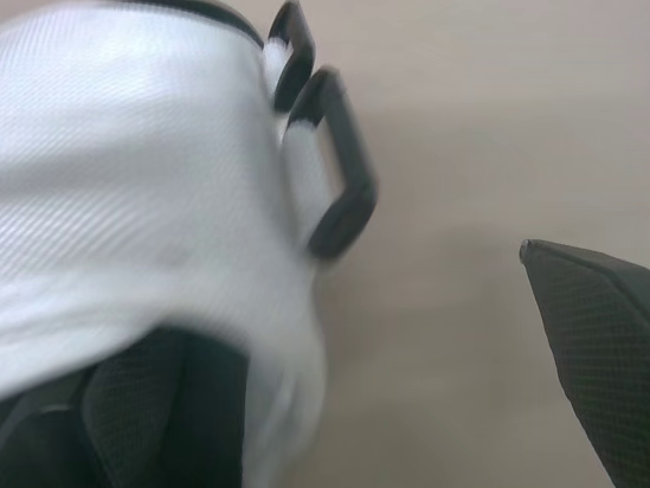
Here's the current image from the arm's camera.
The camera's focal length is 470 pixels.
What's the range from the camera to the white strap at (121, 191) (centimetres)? Looks like 7.4 cm.
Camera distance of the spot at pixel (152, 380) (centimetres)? Approximately 6.9 cm.
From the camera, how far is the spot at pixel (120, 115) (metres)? Its depth is about 0.084 m.
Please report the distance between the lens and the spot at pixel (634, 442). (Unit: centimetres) About 6.4 cm.
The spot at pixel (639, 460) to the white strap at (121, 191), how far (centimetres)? It's about 8.5 cm.
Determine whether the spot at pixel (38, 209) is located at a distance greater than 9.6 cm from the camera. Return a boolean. False
